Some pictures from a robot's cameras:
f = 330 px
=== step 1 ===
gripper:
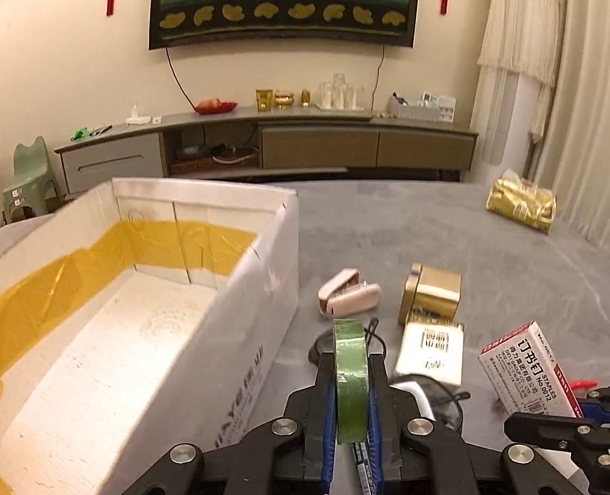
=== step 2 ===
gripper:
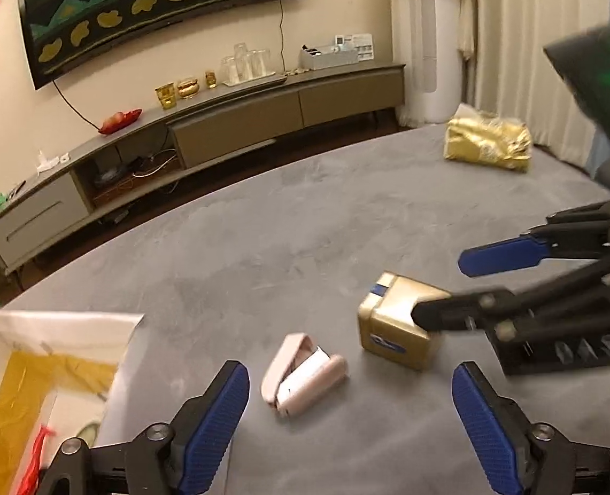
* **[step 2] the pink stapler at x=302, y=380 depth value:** 0.203 m
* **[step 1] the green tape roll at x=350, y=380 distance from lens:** 0.102 m
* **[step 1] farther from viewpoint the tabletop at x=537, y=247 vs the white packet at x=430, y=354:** The tabletop
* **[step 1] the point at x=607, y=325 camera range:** 0.290 m
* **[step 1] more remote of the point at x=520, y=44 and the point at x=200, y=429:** The point at x=520, y=44
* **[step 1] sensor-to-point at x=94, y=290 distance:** 0.316 m
